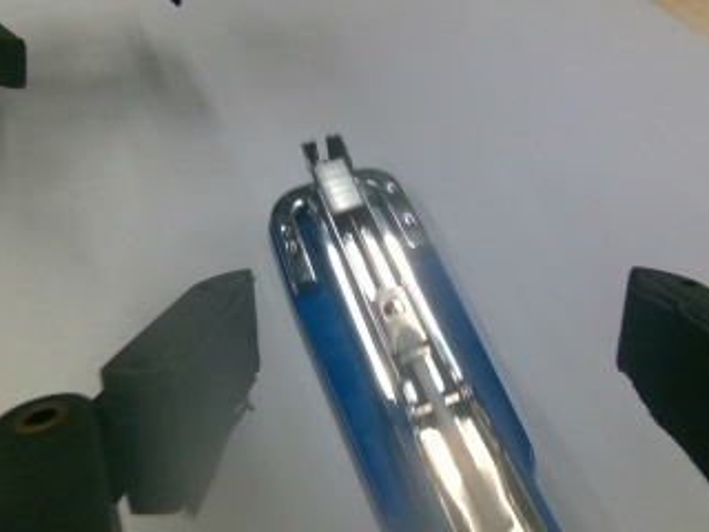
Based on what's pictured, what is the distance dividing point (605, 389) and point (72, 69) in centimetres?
32.8

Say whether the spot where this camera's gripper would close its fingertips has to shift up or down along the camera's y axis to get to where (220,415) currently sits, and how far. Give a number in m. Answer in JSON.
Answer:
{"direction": "down", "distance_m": 0.017}

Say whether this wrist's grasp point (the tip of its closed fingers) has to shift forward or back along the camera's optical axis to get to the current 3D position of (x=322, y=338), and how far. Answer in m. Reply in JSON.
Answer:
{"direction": "forward", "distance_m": 0.052}

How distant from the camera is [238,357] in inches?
3.40

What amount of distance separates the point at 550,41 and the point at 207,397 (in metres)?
0.28

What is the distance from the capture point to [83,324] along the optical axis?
0.19 meters

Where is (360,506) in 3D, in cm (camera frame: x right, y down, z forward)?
(0.2, 7.1, 14.3)

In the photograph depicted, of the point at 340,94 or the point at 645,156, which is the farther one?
the point at 340,94

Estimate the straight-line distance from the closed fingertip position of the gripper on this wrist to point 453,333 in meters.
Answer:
0.05

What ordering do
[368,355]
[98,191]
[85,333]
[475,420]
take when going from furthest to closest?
[98,191], [85,333], [368,355], [475,420]

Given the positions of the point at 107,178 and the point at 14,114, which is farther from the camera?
the point at 14,114

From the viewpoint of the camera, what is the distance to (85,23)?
1.080 ft

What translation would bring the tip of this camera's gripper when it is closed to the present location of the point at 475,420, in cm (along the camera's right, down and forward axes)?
(1.3, 3.4, 1.2)

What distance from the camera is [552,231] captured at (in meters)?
0.19

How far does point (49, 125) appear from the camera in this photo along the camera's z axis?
26.7 centimetres

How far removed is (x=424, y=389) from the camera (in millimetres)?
129

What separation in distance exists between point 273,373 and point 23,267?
0.12 meters

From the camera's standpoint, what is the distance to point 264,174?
22.9cm

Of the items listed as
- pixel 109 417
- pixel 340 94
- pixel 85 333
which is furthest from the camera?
pixel 340 94

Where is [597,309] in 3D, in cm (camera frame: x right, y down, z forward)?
(8.9, 1.6, 17.0)

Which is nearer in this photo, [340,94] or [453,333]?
[453,333]

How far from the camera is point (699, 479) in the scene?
0.13 meters

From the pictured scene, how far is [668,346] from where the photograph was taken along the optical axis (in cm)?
7.7

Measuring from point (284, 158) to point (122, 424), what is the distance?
18.3 cm

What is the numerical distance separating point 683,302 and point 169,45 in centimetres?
31.7

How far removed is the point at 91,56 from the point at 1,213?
0.13 m

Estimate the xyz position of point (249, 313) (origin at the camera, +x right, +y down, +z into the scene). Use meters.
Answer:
(-0.019, 0.009, 0.092)
